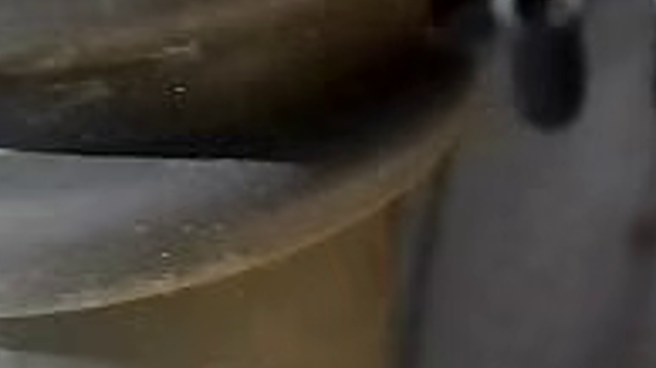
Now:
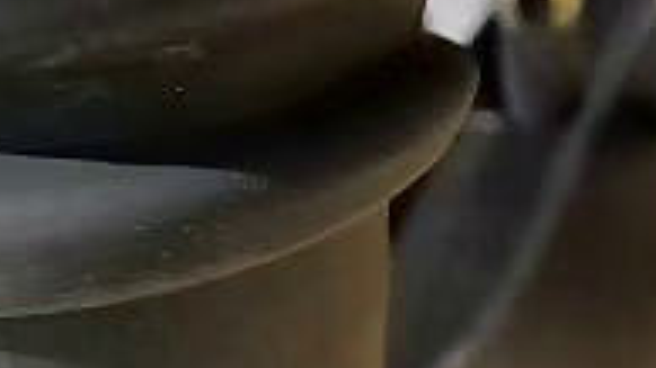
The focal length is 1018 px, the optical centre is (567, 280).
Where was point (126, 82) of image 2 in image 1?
on the gripper
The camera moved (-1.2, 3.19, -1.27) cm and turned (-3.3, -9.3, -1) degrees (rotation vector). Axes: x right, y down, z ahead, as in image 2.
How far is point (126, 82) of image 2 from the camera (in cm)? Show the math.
In image 1: it moves with the camera, so can't triangulate
Estimated depth ≈ 5.3 cm
